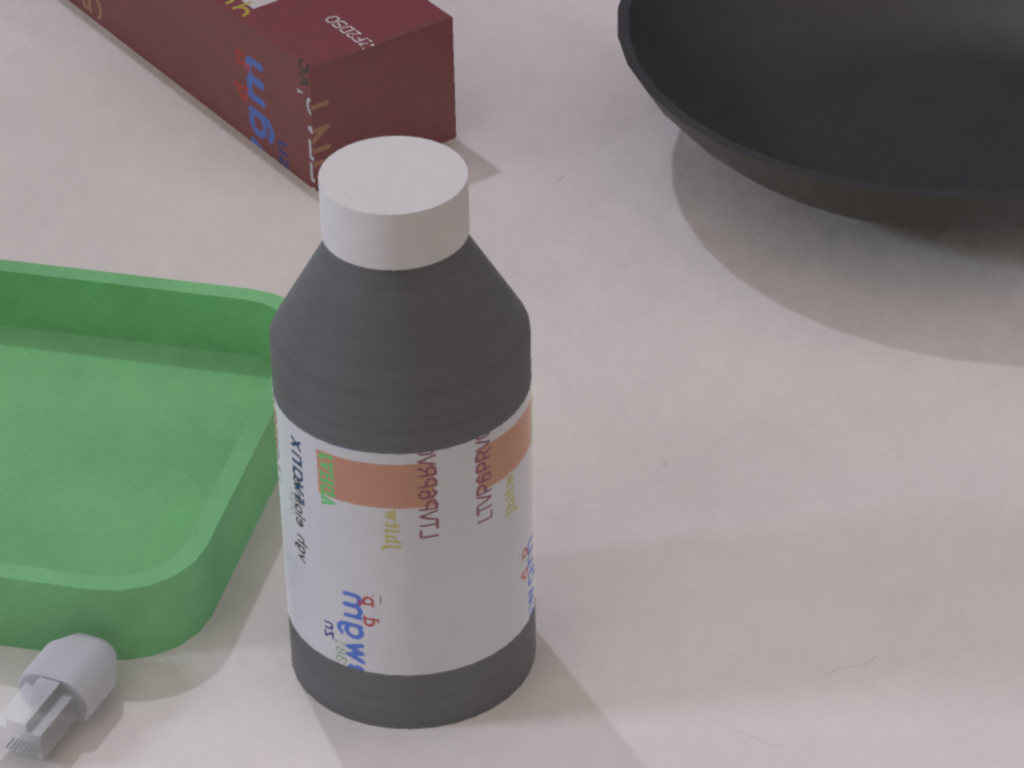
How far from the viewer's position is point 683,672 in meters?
0.758

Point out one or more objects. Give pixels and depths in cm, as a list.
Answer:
- bottle (404, 449): 70.1 cm

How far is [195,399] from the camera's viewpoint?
840 mm

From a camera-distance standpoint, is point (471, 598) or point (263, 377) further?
point (263, 377)

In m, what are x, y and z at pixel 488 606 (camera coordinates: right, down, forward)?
(-0.005, 0.047, 0.732)

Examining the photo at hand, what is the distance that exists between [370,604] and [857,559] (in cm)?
12.5

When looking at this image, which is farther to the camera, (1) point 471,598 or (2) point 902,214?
(2) point 902,214

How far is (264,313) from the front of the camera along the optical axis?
84.5cm

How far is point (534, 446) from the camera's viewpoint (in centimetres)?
82.7

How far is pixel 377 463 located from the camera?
70.3cm

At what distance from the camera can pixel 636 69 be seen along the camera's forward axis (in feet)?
2.954

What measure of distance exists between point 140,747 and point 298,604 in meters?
0.045

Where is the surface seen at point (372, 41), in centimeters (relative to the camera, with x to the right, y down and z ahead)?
(-3.6, -8.9, 91.0)

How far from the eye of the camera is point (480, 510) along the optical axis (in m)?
0.717

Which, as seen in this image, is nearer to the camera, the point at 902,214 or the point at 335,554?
the point at 335,554

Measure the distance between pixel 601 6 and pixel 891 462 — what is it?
23.2 centimetres

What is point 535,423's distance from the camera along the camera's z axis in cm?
83.5

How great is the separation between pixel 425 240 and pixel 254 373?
0.552 ft
